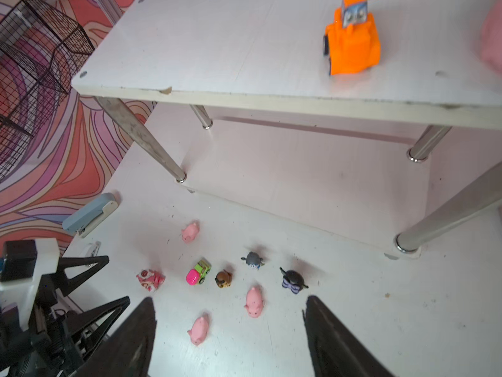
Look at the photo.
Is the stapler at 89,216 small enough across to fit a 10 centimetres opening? Yes
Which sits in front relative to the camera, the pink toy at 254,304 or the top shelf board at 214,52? The top shelf board
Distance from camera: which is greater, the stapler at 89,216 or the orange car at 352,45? The stapler
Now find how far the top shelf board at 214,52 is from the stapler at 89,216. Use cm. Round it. 59 centimetres
